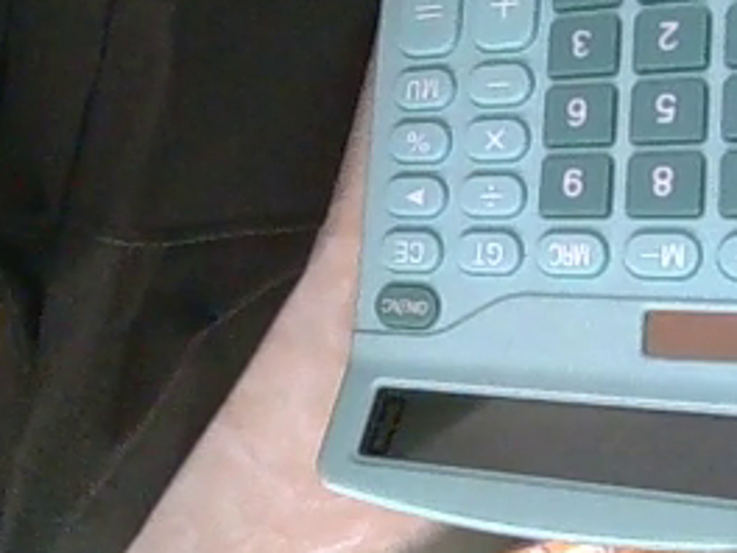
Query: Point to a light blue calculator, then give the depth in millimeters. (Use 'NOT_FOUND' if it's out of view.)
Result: (612, 210), 252 millimetres
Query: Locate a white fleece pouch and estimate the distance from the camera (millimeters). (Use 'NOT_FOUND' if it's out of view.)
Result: NOT_FOUND
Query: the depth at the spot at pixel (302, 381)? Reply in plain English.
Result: About 324 millimetres from the camera.
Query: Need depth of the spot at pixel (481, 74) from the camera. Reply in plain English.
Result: Approximately 272 millimetres.
